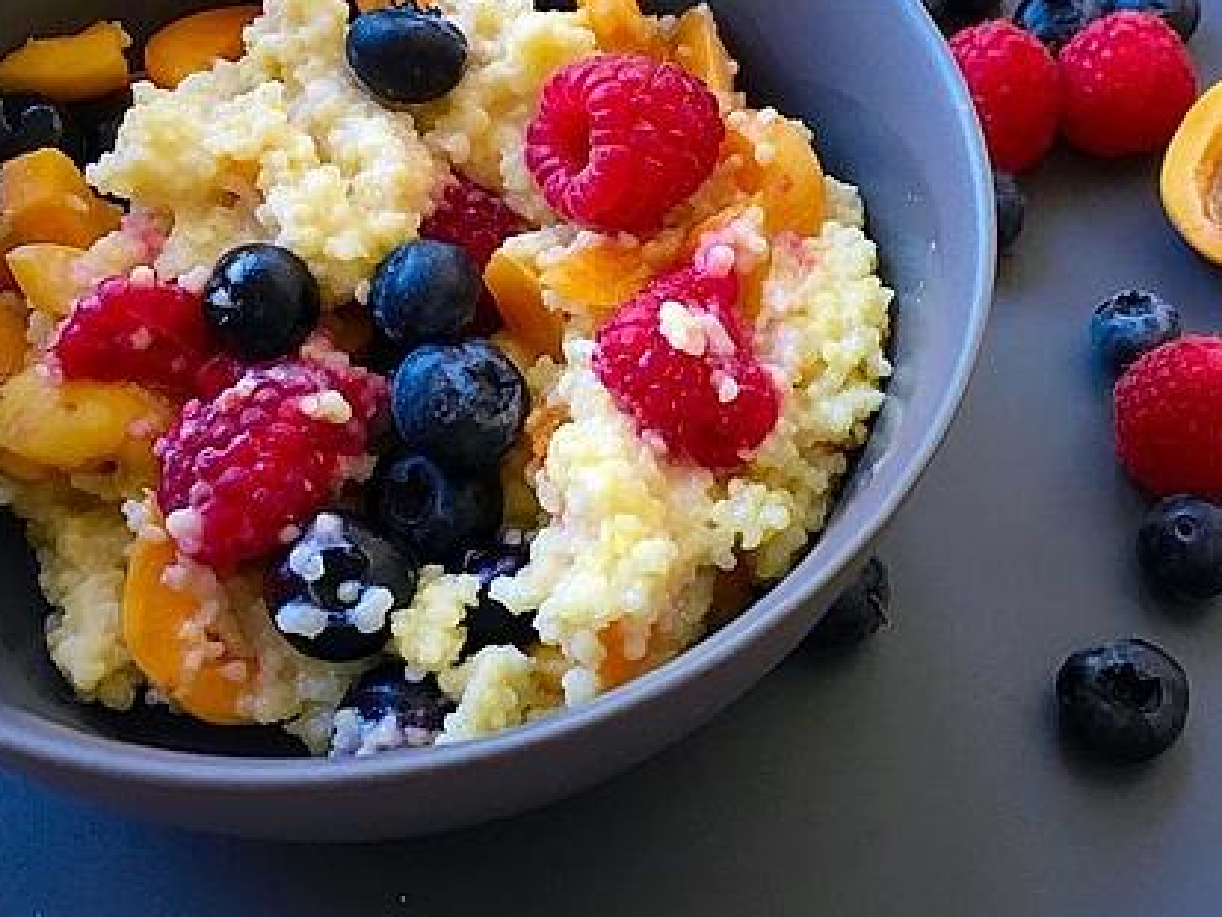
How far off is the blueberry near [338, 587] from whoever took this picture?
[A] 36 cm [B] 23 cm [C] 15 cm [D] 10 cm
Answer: A
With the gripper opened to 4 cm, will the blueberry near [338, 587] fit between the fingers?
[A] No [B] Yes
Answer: B
